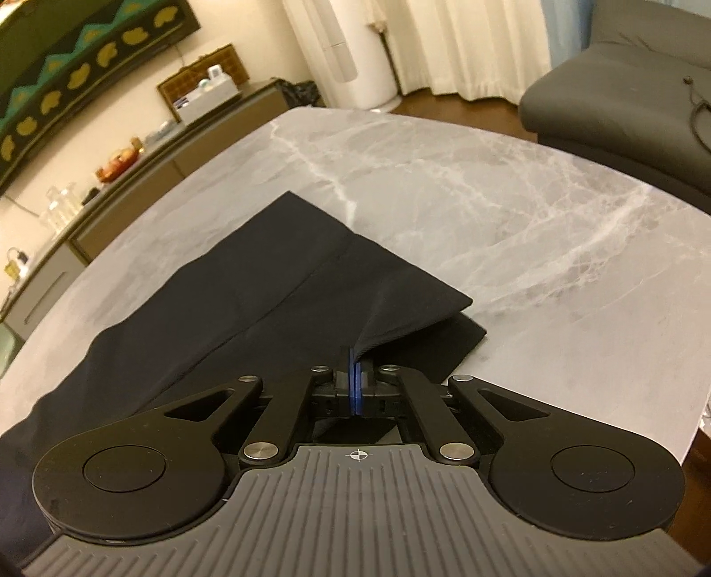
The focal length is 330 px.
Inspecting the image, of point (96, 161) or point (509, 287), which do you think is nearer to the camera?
point (509, 287)

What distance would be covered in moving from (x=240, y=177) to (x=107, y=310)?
25.1 cm

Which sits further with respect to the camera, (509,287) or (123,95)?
(123,95)

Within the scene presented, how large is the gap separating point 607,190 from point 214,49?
1.880 metres

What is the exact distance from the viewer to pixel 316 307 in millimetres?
188

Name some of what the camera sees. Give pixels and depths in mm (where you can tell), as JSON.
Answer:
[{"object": "dark navy garment", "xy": [267, 275], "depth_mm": 250}, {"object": "dark sofa", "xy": [622, 89]}, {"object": "low sideboard", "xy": [147, 156], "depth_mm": 1119}, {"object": "grey marble table", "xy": [489, 187], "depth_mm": 239}, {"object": "white tower appliance", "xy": [351, 49], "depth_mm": 1348}]

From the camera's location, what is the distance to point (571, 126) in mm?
497

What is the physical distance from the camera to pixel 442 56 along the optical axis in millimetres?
1366

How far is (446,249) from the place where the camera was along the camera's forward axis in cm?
21.0

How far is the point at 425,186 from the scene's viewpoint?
0.868ft

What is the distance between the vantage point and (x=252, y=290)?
23.6 cm

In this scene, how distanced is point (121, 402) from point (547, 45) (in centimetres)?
156.5

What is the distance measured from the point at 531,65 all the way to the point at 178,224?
1437 millimetres

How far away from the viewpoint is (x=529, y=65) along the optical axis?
104.7 cm

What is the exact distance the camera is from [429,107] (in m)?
1.529

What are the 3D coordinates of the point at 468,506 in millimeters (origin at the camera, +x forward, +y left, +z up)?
(45, -18, -37)

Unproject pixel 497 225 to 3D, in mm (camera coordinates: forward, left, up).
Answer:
(210, -91, 41)

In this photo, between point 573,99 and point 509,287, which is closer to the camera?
point 509,287
